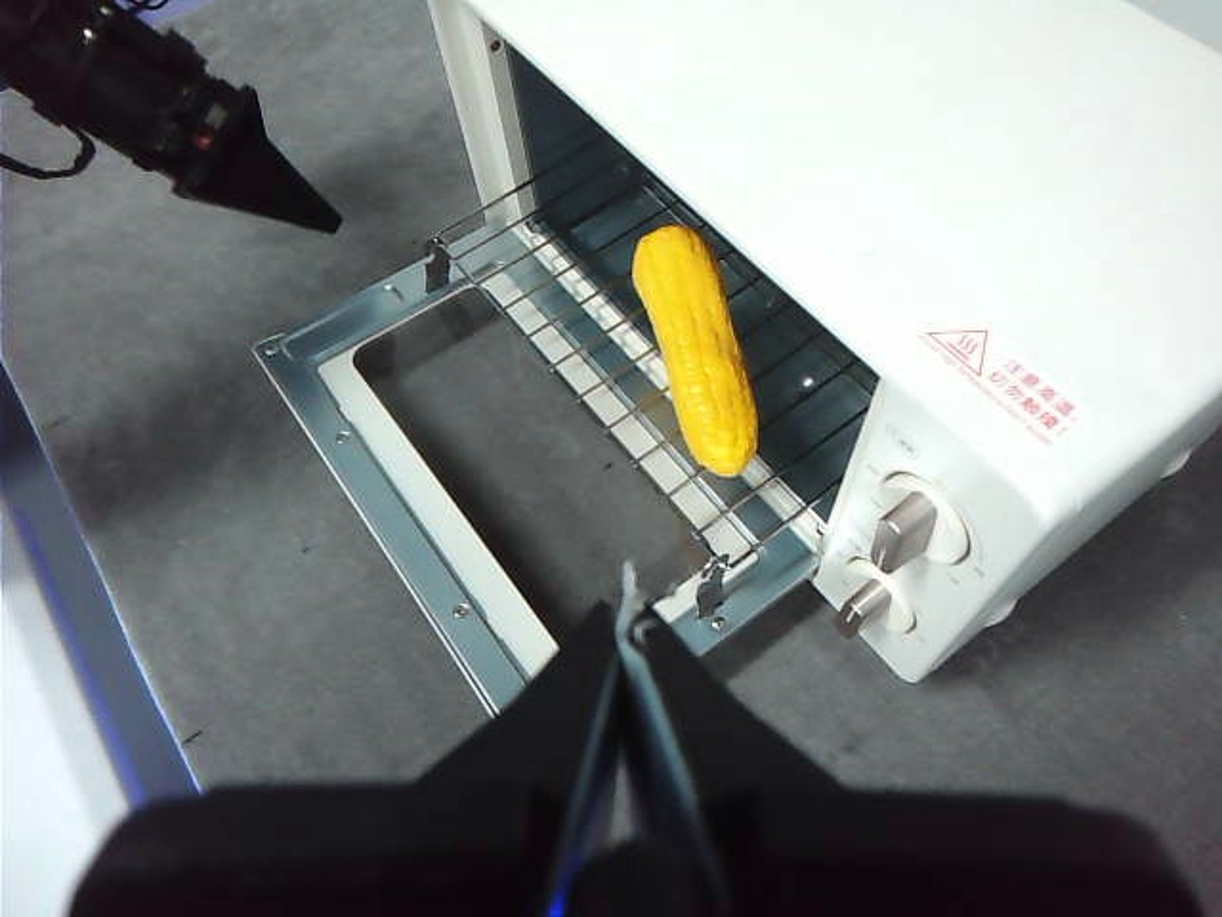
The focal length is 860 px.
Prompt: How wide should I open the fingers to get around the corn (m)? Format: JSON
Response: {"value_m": 0.035}

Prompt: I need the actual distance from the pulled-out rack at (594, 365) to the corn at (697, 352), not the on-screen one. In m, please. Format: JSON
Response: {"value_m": 0.134}

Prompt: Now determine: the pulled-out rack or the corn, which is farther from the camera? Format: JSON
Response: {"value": "pulled-out rack"}

